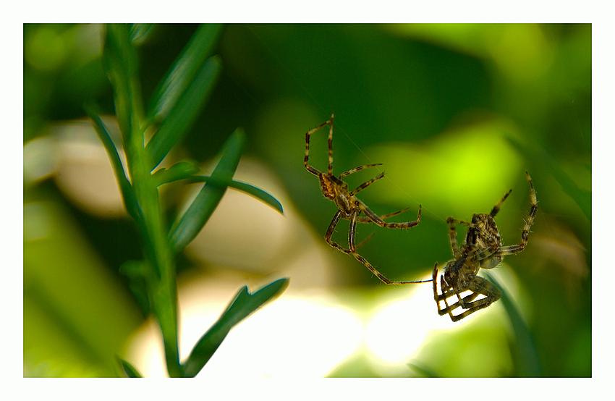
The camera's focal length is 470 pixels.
Operator: How broad is the green plant stem at (145, 186)?
Robot: Roughly 0.3 cm
Operator: gripper aperture needed for the green needle leaf at (208, 195)?
Robot: Roughly 0.3 cm
Operator: How long is it, the green needle leaf at (208, 195)?
Robot: Roughly 2.1 cm
Operator: How much distance lies between the green plant stem at (145, 186) and the green needle leaf at (208, 195), point to point?
Robot: Roughly 1.0 cm
